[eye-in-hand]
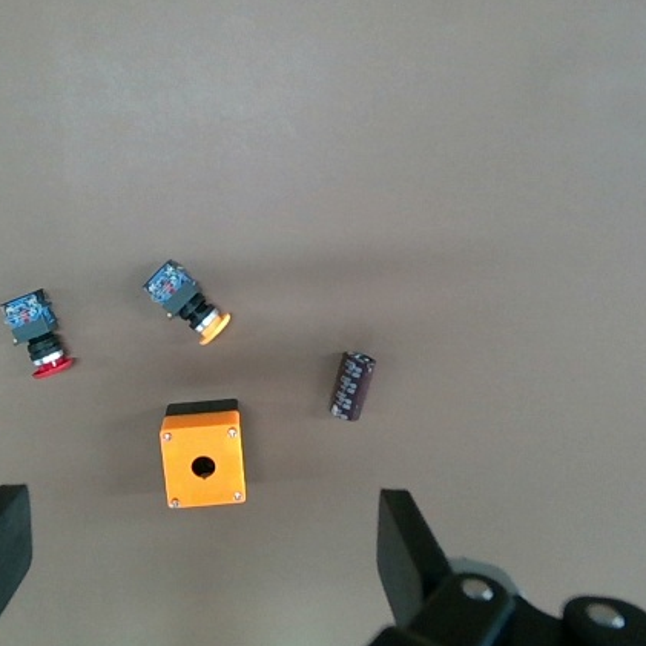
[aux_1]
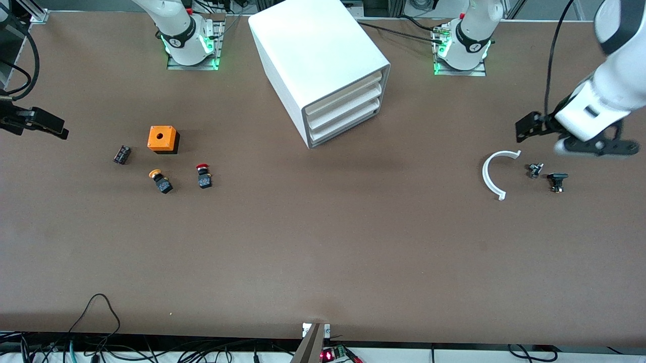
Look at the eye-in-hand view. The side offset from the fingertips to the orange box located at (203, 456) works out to 2.7cm left.
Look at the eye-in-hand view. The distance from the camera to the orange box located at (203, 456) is 53.4cm.
